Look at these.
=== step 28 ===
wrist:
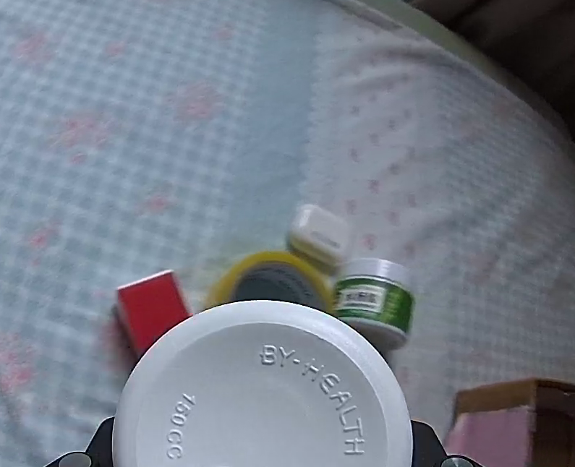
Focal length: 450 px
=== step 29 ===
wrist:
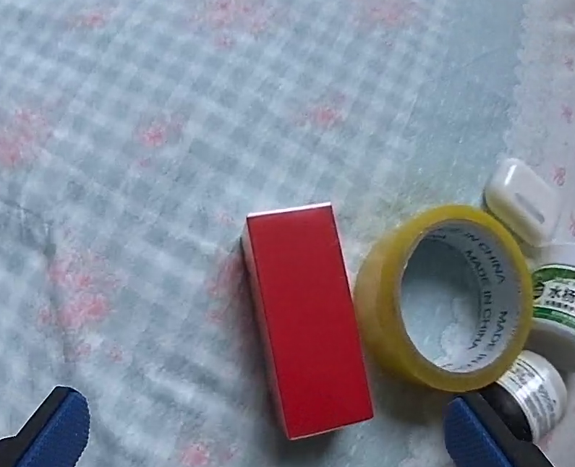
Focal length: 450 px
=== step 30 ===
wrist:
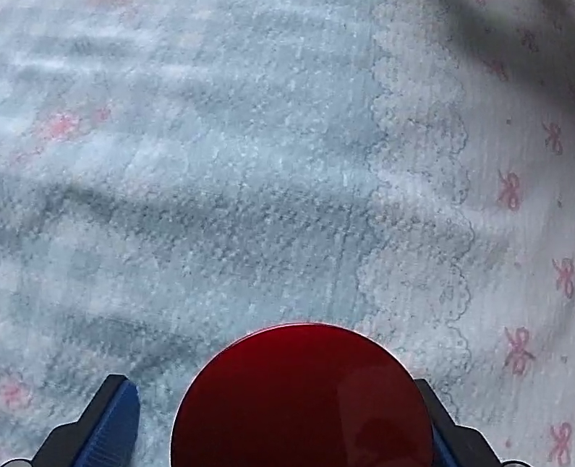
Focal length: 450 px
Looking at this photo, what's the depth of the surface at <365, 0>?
Approximately 19.6 cm.

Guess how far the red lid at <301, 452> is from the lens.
About 7.9 cm from the camera.

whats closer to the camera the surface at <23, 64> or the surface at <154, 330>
That would be the surface at <154, 330>.

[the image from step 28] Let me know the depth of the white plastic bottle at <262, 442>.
It's about 7.7 cm away.

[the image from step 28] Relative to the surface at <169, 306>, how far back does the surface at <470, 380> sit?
by 14.3 cm

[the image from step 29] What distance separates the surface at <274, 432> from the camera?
I'd say 22.7 cm.

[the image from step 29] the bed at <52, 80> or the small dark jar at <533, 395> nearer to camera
The small dark jar is closer to the camera.

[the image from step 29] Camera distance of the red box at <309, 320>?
20.3 cm from the camera.

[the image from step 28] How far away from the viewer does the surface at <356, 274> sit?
Maybe 38.4 cm.

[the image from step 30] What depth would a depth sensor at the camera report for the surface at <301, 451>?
The depth is 7.9 cm.

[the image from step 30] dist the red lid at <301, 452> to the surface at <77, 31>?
I get 18.8 cm.

